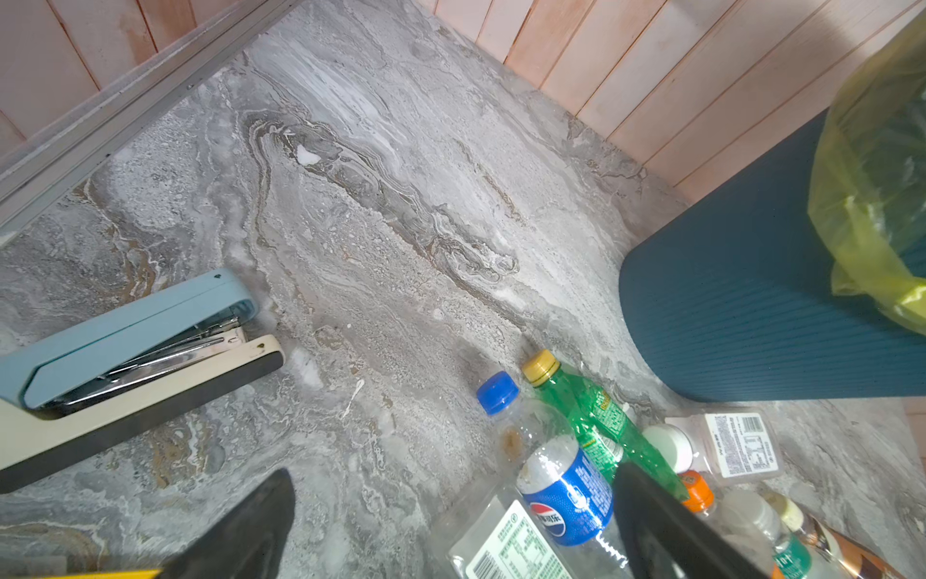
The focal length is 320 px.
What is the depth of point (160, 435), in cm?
19.5
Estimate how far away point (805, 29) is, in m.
0.38
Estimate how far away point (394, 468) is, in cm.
23.6
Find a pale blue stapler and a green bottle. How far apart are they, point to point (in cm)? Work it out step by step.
Pale blue stapler: at (140, 365), depth ≈ 17.9 cm
Green bottle: at (612, 441), depth ≈ 26.2 cm
Offset in the image plane ≈ 31.1 cm
Depth offset = 26.2 - 17.9 = 8.3 cm
Straight-line distance = √(offset in the image plane² + depth offset²) = √(31.1² + 8.3²) = 32.2 cm
